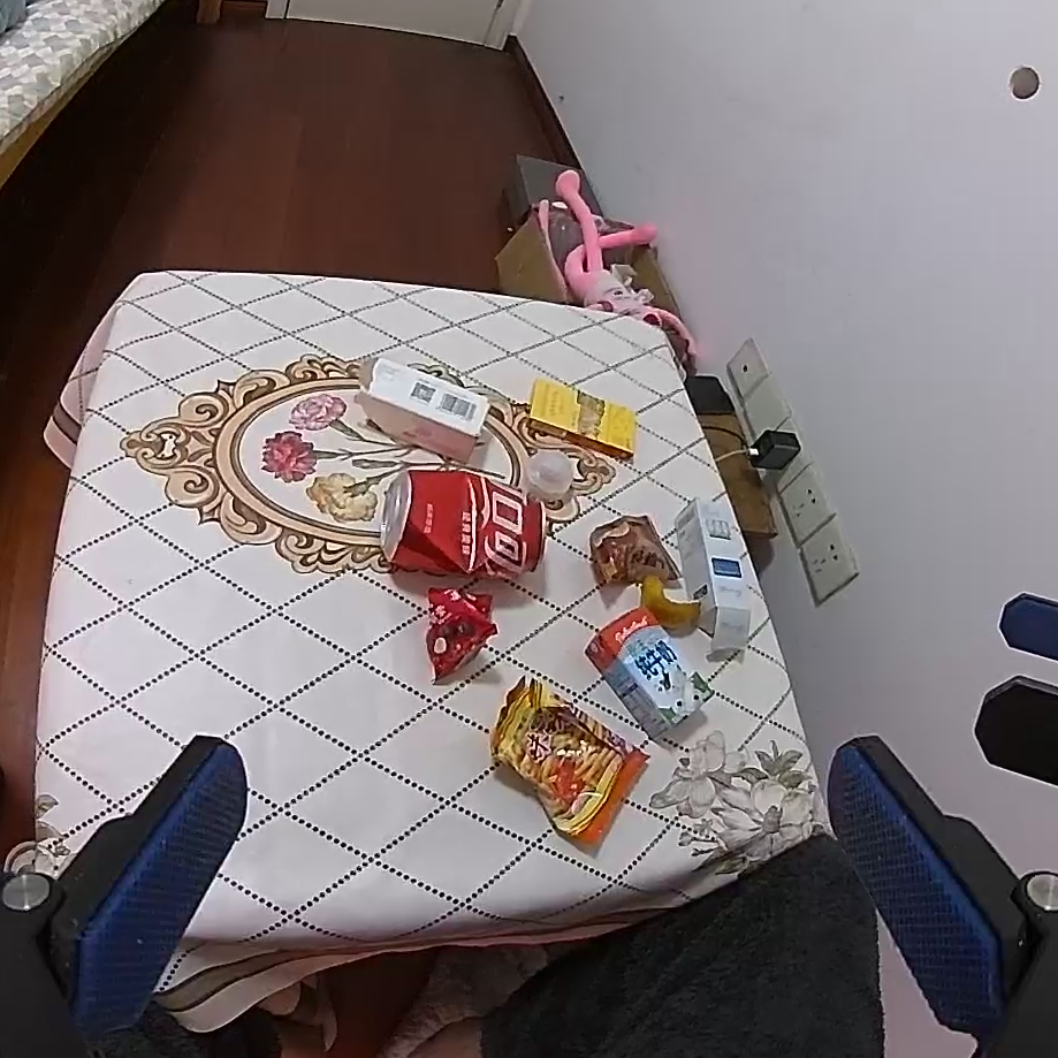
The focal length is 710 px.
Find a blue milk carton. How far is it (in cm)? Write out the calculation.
Position in the image: (651, 670)
Edge pixels: (609, 624), (686, 721)
Span in pixels = √((686 − 609)² + (721 − 624)²) = 124 px
Actual span ≈ 8.8 cm
Depth = focal length × actual span / span in pixels = 710 × 8.8 / 124 = 50.4 cm
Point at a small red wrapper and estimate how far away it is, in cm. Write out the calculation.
Position in the image: (457, 636)
Edge pixels: (461, 591), (461, 665)
Span in pixels = 665 − 591 = 74 px
Actual span ≈ 5.0 cm
Depth = focal length × actual span / span in pixels = 710 × 5.0 / 74 = 48.0 cm
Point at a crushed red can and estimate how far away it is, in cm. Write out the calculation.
Position in the image: (466, 538)
Edge pixels: (460, 576), (469, 470)
Span in pixels = √((469 − 460)² + (576 − 470)²) = 106 px
Actual span ≈ 7.8 cm
Depth = focal length × actual span / span in pixels = 710 × 7.8 / 106 = 52.2 cm
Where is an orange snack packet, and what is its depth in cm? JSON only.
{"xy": [566, 759], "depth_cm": 45.2}
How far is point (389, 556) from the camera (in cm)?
47.6
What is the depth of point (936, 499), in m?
0.764
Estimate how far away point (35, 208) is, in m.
1.103
